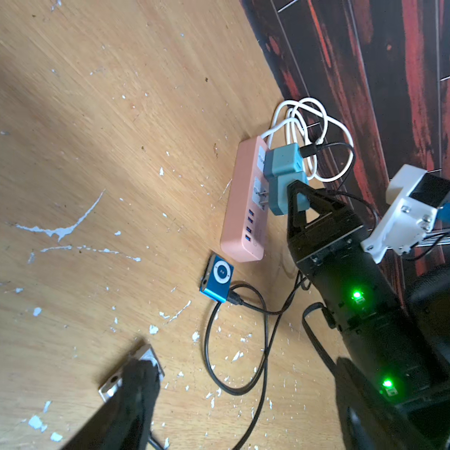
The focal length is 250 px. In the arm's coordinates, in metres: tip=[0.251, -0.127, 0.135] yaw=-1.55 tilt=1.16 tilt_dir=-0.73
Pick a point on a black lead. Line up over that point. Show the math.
Black lead: at (236, 298)
Spot straight below the gripper: (73, 343)
Offset right in the picture ≈ 0.168 m
Offset up in the picture ≈ 0.027 m
Picture right, in the arm's axes = (cos(yaw), sin(yaw)) = (cos(-1.55), sin(-1.55)) = (0.021, -1.000)
Picture up, in the arm's axes = (-sin(yaw), cos(yaw)) = (1.000, 0.021)
Move = offset right × picture right + offset up × picture up = 0.168 × (0.021, -1.000) + 0.027 × (1.000, 0.021) = (0.031, -0.167) m
Target = tip + move = (0.251, -0.127) + (0.031, -0.167) = (0.282, -0.294) m
Length of the move = √(0.031² + (-0.167)²) = 0.170 m
Lined up to begin with (within 0.02 m)? 0.170 ≥ 0.02, so no
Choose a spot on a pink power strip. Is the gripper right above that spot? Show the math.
Pink power strip: at (242, 222)
Spot straight below the gripper: (73, 343)
Offset right in the picture ≈ 0.150 m
Offset up in the picture ≈ 0.107 m
Picture right, in the arm's axes = (cos(yaw), sin(yaw)) = (cos(-1.55), sin(-1.55)) = (0.021, -1.000)
Picture up, in the arm's axes = (-sin(yaw), cos(yaw)) = (1.000, 0.021)
Move = offset right × picture right + offset up × picture up = 0.150 × (0.021, -1.000) + 0.107 × (1.000, 0.021) = (0.110, -0.148) m
Target = tip + move = (0.251, -0.127) + (0.110, -0.148) = (0.361, -0.275) m
Length of the move = √(0.110² + (-0.148)²) = 0.184 m
Lined up (within 0.02 m)? 0.184 ≥ 0.02, so no
